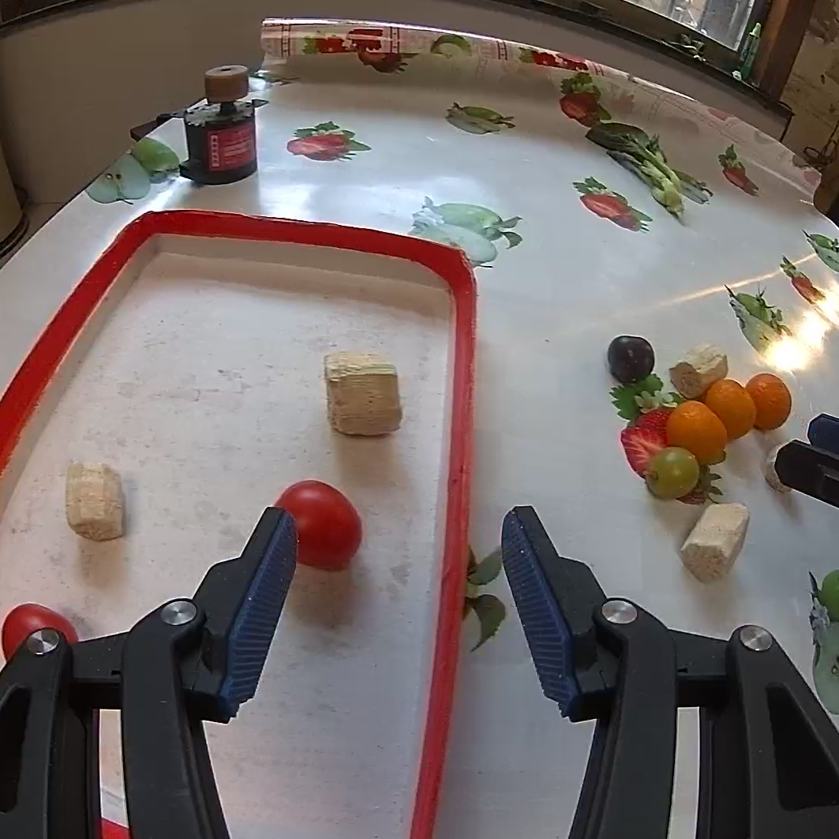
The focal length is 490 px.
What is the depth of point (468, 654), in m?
0.17
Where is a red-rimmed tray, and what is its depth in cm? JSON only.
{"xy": [367, 257], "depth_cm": 27.6}
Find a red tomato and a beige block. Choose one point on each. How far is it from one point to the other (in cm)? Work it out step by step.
Red tomato: pixel (327, 524), depth: about 16.4 cm
Beige block: pixel (363, 392), depth: about 19.7 cm
Offset in the image plane: about 4.7 cm
Depth offset = 19.7 - 16.4 = 3.3 cm
Distance = sqrt(offset in the image plane^2 + depth offset^2) = sqrt(4.7^2 + 3.3^2) = 5.7 cm
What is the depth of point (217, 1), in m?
1.00
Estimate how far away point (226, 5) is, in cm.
101.2
